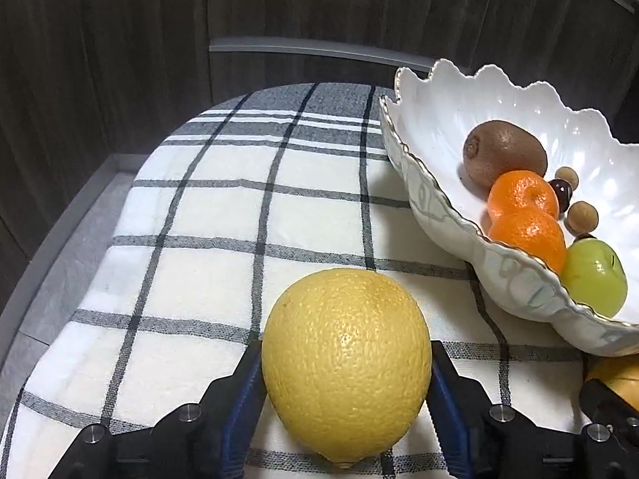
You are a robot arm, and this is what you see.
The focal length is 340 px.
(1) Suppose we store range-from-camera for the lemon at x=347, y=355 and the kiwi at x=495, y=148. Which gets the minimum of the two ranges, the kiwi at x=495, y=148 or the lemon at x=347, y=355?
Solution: the lemon
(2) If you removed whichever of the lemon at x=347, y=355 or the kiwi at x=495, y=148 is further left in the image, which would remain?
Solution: the kiwi
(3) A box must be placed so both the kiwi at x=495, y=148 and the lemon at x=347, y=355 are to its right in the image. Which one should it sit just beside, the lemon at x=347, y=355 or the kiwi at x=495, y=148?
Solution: the lemon
